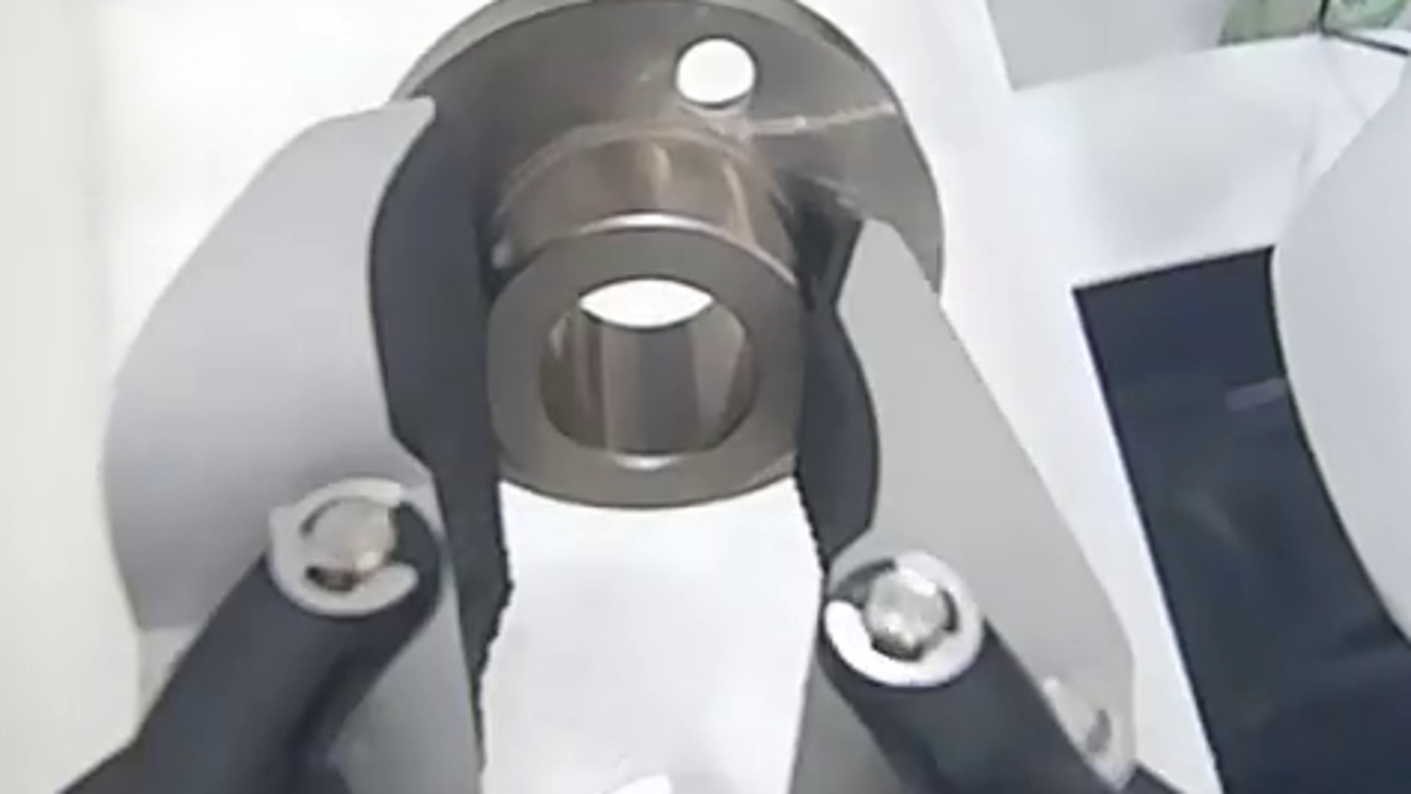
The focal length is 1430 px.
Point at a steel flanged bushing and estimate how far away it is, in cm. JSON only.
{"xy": [666, 141], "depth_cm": 12.6}
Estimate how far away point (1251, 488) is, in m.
0.77
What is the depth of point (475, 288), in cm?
12.7
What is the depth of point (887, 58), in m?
0.37
